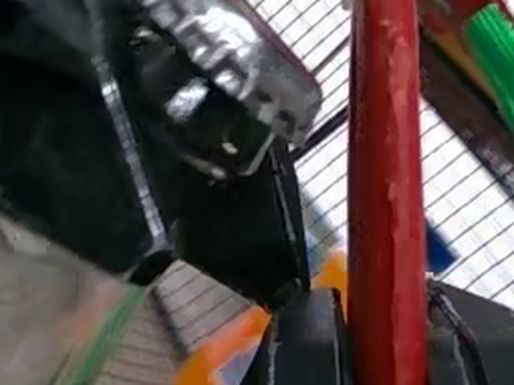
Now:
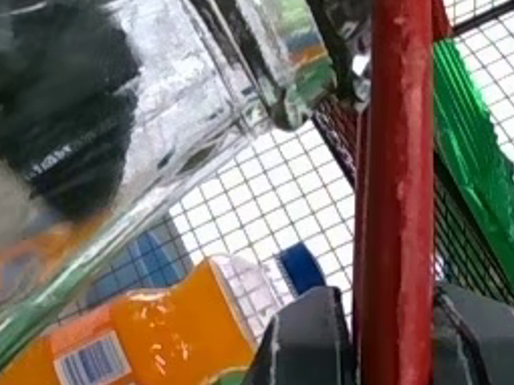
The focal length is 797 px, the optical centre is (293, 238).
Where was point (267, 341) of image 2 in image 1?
on the gripper
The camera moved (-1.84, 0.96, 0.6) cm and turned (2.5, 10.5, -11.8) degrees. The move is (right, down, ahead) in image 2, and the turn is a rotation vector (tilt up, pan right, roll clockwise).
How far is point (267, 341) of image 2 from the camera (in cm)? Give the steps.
Match in image 1: it moves with the camera, so can't triangulate
Depth by eye ≈ 8.0 cm
